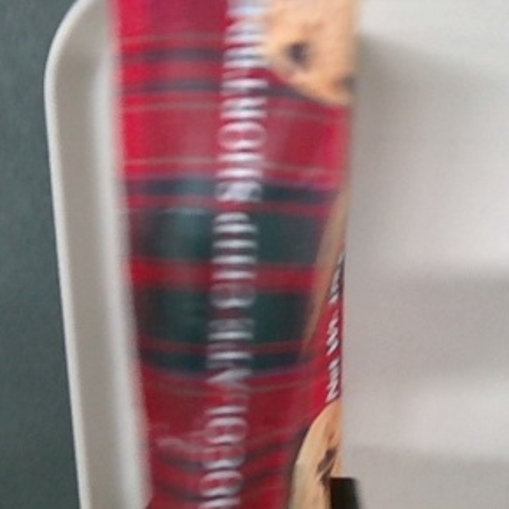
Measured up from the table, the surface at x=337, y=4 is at 8.9 cm.
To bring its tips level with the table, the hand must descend 3.8 cm.
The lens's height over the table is 19.4 cm.
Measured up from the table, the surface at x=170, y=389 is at 8.8 cm.
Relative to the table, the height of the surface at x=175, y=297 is 9.0 cm.
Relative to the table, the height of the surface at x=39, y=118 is 0.0 cm.
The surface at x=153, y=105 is 9.0 cm above the table.
